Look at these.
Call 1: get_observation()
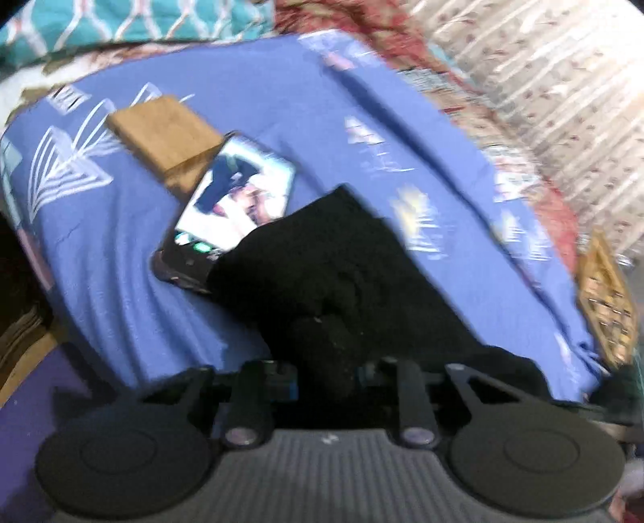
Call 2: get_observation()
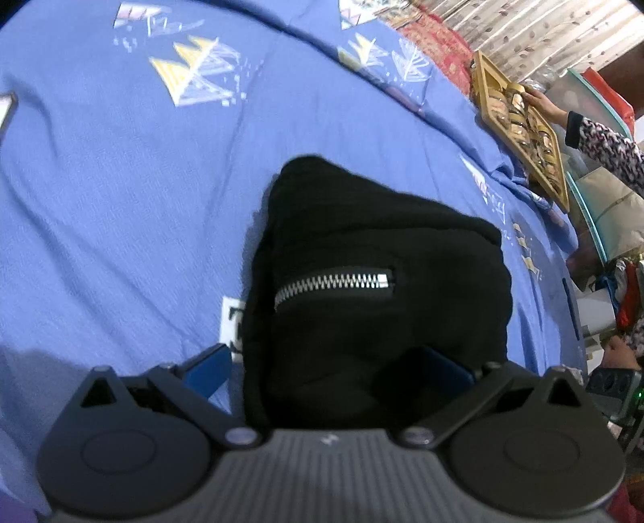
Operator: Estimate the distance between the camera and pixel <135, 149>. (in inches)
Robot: 6.0 inches
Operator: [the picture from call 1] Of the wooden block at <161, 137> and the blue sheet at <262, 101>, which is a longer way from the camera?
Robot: the blue sheet
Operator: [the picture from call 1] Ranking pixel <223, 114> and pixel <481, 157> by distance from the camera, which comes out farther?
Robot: pixel <481, 157>
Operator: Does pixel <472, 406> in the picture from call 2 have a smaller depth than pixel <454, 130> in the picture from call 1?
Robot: yes
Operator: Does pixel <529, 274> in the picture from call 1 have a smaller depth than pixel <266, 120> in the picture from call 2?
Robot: no
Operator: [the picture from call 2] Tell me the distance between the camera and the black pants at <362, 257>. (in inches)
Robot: 5.7 inches
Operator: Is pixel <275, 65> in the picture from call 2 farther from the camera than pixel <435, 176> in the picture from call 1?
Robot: no
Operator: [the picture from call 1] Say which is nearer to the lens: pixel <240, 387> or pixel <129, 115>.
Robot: pixel <240, 387>
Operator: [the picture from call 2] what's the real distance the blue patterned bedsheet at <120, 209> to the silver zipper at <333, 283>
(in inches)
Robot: 5.0 inches
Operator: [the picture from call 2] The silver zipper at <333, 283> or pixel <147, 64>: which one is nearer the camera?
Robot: the silver zipper at <333, 283>
